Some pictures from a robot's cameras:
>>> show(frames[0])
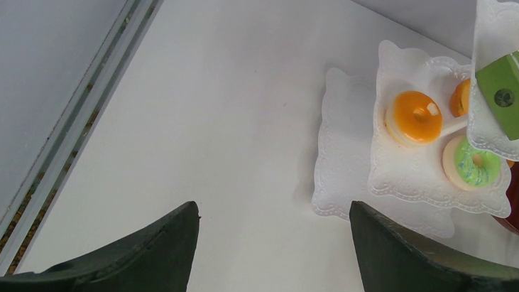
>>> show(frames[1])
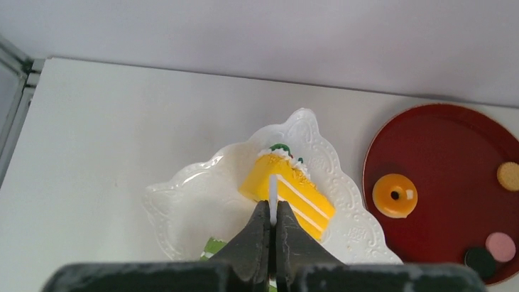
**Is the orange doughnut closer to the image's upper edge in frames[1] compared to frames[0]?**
No.

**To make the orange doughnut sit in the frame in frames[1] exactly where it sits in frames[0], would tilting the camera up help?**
No.

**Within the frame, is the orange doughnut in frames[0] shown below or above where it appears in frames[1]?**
Above.

